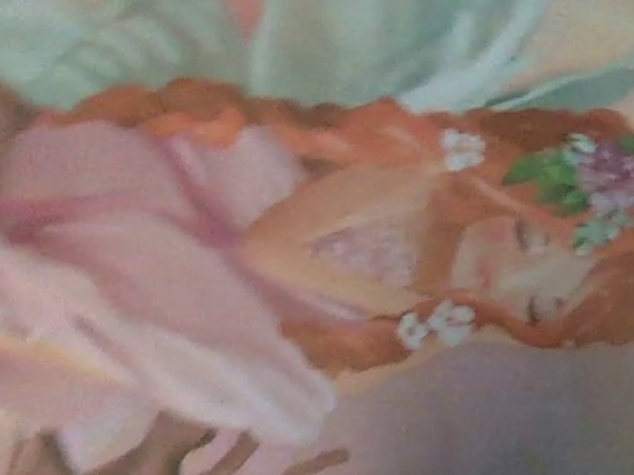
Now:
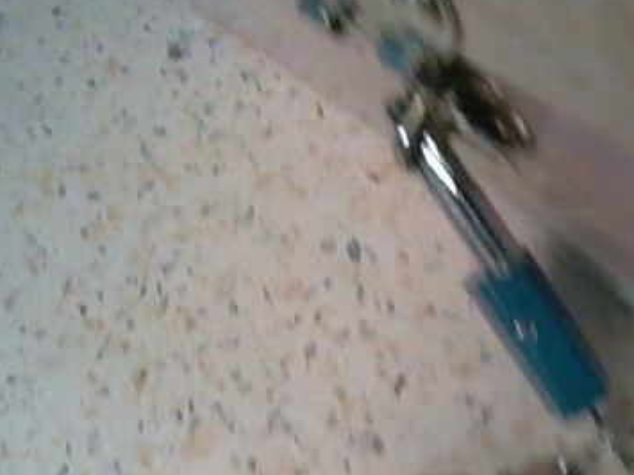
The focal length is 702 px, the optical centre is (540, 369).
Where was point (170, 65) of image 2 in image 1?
out of view
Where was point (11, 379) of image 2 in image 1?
out of view
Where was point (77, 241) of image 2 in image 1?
out of view
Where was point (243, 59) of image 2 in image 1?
out of view
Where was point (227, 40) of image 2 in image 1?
out of view
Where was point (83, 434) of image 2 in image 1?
out of view
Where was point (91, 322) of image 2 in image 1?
out of view
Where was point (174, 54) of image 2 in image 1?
out of view
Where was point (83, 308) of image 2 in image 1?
out of view
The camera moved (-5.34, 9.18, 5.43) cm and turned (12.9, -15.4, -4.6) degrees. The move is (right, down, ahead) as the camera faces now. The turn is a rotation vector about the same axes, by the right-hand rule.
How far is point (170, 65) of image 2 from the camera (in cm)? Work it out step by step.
Match in image 1: out of view, so can't triangulate
Depth by eye: about 15.9 cm
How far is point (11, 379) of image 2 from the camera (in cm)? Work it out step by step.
Match in image 1: out of view, so can't triangulate
Depth by eye: about 14.9 cm
